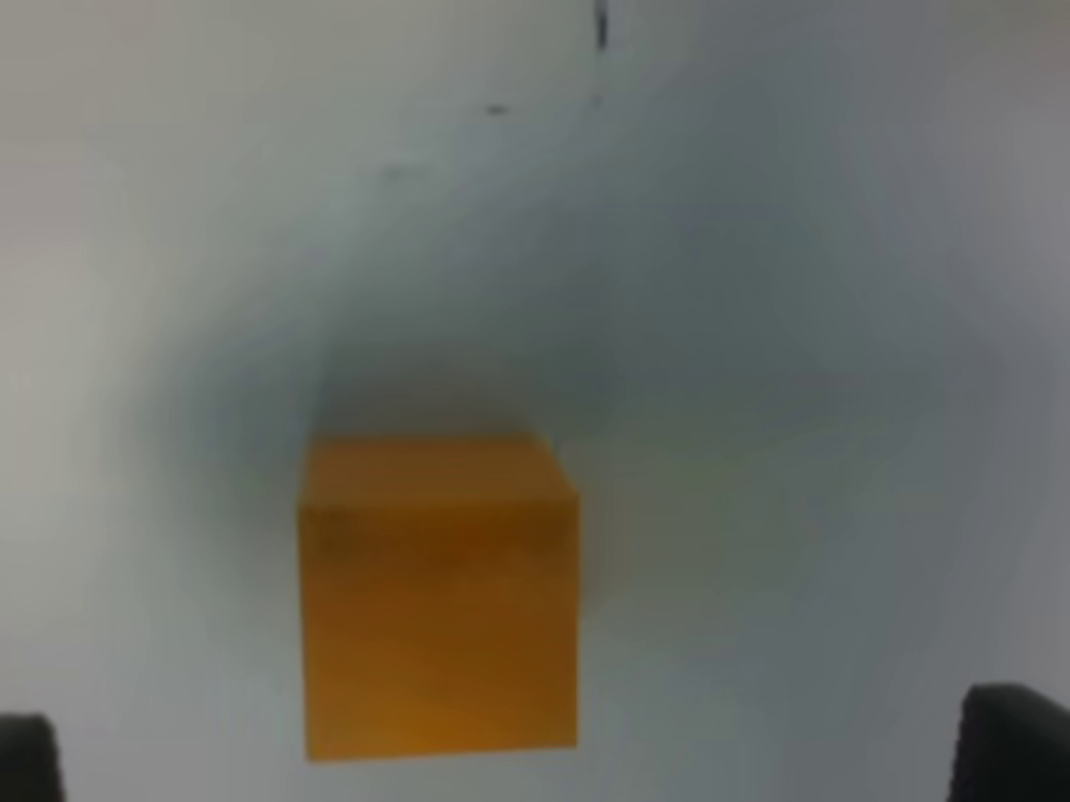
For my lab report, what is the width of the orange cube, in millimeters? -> 38 millimeters.
